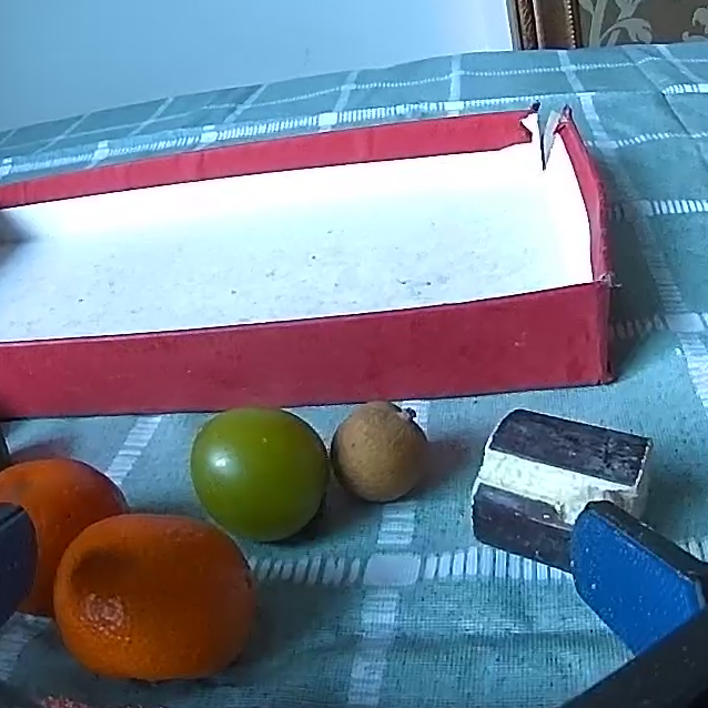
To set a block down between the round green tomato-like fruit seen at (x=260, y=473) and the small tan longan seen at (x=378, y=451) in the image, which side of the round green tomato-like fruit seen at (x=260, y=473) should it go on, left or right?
Right.
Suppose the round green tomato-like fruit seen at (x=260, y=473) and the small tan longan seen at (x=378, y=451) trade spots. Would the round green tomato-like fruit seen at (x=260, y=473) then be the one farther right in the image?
Yes.
